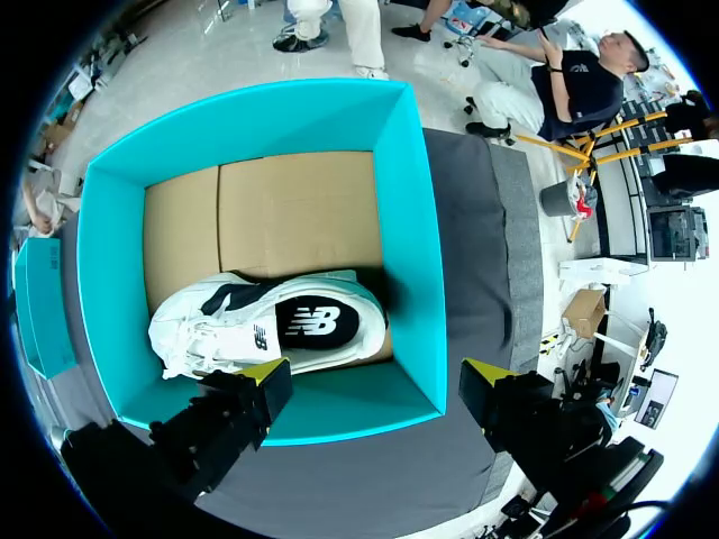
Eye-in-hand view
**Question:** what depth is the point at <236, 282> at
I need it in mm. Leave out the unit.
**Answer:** 231

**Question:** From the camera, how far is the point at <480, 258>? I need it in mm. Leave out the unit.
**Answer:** 337

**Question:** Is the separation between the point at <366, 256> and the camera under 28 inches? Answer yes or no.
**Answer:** Yes.

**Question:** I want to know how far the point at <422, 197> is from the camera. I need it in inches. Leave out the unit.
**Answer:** 6.6

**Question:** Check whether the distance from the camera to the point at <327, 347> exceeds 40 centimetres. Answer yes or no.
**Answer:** No.

